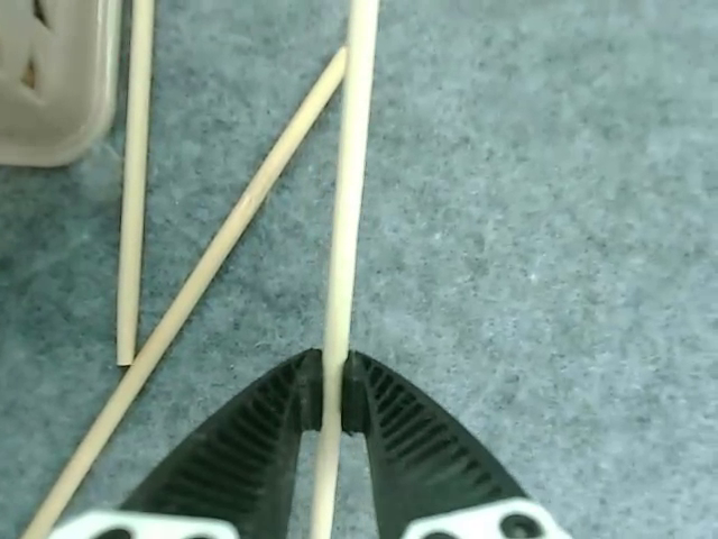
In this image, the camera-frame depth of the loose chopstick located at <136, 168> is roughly 5.8 inches.
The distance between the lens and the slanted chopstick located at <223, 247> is 5.8 inches.
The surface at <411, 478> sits 3.4 inches from the camera.
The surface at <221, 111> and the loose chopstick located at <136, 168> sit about 1.2 inches from each other.
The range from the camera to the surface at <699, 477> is 6.0 inches.
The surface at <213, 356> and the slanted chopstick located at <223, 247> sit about 1.2 inches from each other.
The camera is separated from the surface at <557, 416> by 5.9 inches.
